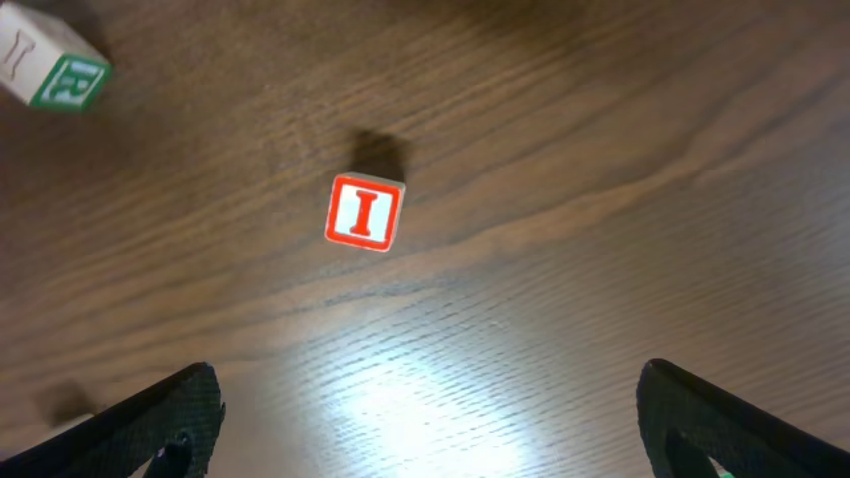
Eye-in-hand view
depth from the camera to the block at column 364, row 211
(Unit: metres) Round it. Somewhere near 0.19 metres.
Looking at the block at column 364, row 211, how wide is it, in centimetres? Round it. 3 centimetres, roughly.
